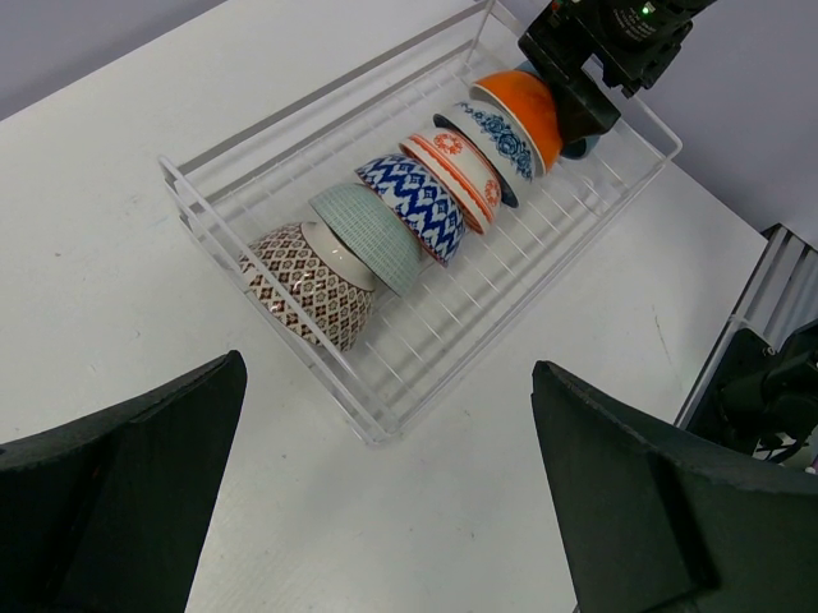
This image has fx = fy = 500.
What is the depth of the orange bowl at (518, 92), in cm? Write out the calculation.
Actual size ~ 9.3 cm
Edges: (493, 74), (561, 145)
Size in the image = sqrt((561 - 493)**2 + (145 - 74)**2) = 98 px
Distance from the camera = focal length * actual size / size in the image = 500 * 9.3 / 98 = 47.4 cm
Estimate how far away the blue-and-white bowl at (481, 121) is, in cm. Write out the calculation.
Actual size ~ 10.0 cm
Edges: (458, 103), (530, 187)
Size in the image = sqrt((530 - 458)**2 + (187 - 103)**2) = 111 px
Distance from the camera = focal length * actual size / size in the image = 500 * 10.0 / 111 = 45.0 cm
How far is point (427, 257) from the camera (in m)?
0.526
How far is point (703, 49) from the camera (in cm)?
57.4
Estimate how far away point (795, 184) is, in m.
0.622
